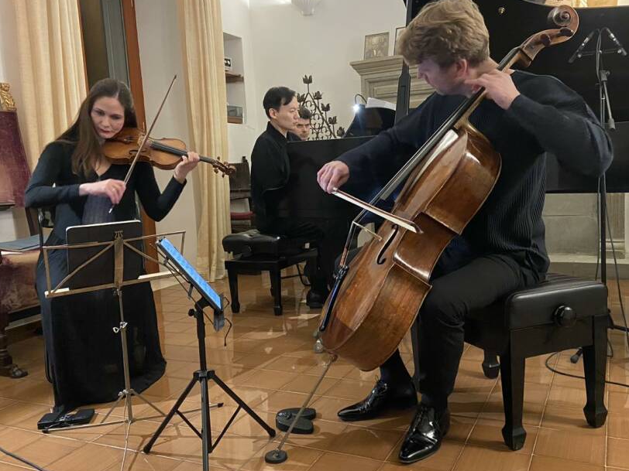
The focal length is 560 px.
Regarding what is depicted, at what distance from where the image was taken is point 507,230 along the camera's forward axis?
170cm

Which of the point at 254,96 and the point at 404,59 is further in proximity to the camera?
the point at 254,96

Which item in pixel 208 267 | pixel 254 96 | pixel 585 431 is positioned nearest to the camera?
pixel 585 431

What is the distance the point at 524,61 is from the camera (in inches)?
65.1

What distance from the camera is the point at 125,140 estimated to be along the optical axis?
7.70ft

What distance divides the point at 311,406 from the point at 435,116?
1127 millimetres

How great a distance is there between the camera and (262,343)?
2.88 m

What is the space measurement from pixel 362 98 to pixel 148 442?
12.2 ft

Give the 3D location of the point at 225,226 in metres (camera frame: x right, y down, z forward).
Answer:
(-0.75, -0.07, 4.73)

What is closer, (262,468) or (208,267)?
(262,468)

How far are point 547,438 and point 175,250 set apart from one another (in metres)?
1.26

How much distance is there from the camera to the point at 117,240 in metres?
1.72

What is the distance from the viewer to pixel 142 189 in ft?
8.19

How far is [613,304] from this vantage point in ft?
10.6

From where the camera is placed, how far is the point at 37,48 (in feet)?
10.7

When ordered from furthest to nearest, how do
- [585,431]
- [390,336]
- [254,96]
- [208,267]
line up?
[254,96]
[208,267]
[585,431]
[390,336]

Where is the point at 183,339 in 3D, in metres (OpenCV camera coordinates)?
(-0.70, 0.55, 3.02)

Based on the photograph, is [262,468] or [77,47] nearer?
[262,468]

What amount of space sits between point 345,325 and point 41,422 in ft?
4.10

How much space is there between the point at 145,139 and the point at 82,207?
0.41 meters

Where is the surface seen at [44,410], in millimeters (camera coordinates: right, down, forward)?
(-1040, 675, 2196)

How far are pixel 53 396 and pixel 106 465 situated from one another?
70cm

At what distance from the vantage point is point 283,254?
344 cm
